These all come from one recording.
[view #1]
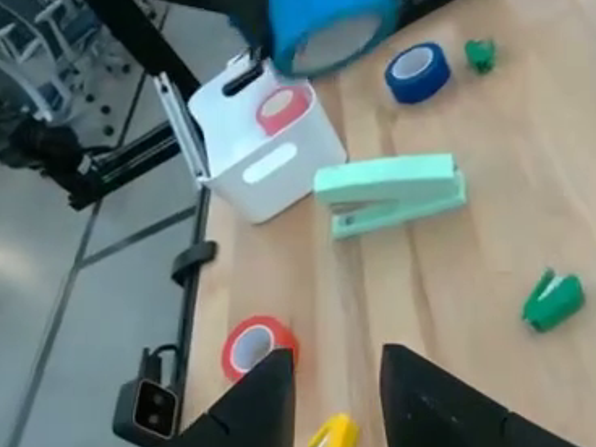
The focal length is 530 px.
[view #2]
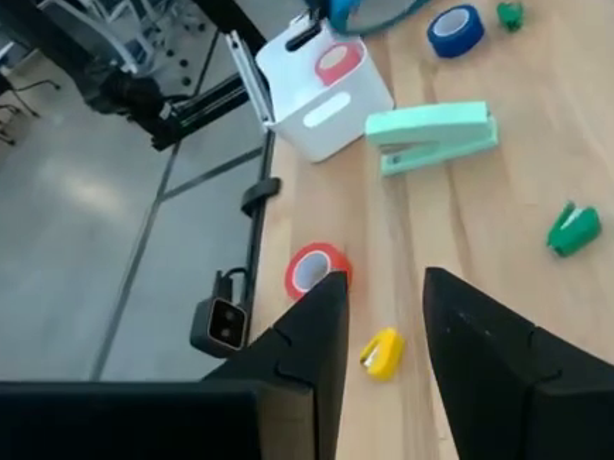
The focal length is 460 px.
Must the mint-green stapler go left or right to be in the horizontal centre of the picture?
left
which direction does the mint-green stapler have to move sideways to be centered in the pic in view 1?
left
